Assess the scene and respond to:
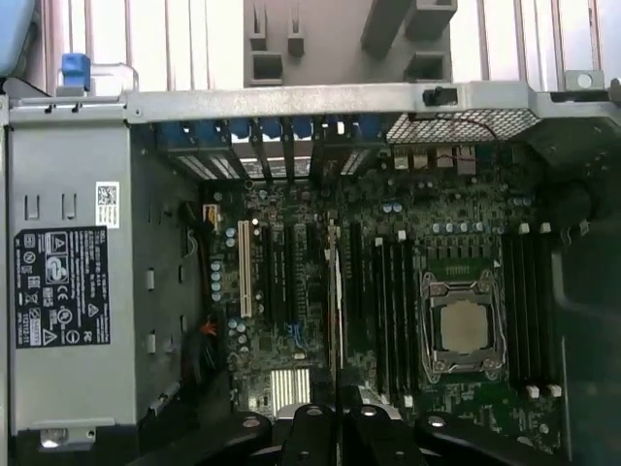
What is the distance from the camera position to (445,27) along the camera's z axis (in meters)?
0.37

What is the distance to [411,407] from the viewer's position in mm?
353

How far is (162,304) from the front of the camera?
0.25 metres

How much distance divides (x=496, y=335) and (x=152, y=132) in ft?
1.10

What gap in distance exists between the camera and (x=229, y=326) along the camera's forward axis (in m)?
0.35

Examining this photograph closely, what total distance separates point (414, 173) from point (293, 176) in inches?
4.48

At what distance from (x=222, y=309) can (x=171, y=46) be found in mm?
264

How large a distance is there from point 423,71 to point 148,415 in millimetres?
359

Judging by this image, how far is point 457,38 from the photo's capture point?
389 mm

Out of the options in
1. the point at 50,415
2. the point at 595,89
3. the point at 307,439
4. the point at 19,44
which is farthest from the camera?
the point at 19,44

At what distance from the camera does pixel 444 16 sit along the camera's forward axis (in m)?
0.35

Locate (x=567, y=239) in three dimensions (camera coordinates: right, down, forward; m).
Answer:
(0.233, 0.001, 0.344)

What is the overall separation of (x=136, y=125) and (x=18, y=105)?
62 millimetres

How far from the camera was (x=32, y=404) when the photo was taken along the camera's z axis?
0.666 ft

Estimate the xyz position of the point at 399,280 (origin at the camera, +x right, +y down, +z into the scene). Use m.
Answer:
(0.084, 0.038, 0.357)

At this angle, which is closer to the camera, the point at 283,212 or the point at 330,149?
the point at 330,149

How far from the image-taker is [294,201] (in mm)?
359

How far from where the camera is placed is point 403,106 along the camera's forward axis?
211 millimetres

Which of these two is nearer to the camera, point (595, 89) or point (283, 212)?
point (595, 89)

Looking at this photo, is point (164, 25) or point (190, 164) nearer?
point (190, 164)

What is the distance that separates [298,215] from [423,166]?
12.2cm

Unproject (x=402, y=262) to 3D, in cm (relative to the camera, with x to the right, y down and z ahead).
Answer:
(8.6, 2.2, 35.7)

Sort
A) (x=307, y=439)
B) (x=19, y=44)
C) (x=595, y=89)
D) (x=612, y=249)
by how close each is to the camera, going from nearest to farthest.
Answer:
1. (x=307, y=439)
2. (x=595, y=89)
3. (x=612, y=249)
4. (x=19, y=44)
